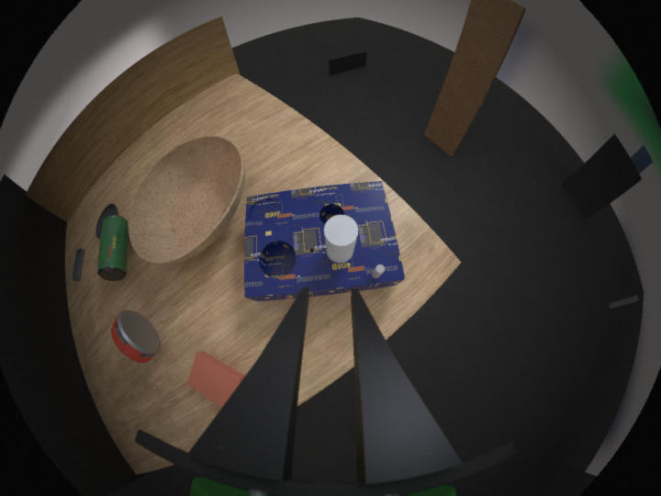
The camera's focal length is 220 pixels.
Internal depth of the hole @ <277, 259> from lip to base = 2.6 centimeters
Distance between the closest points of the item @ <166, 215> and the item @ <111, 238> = 6.2 centimeters
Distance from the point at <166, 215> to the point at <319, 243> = 31.4 centimeters
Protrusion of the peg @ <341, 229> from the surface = 5.9 centimeters
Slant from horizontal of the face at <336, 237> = 0°
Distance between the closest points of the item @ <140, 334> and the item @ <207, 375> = 6.6 centimeters
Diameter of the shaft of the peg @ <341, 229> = 3.2 centimeters
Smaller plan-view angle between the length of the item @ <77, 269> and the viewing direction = 4°
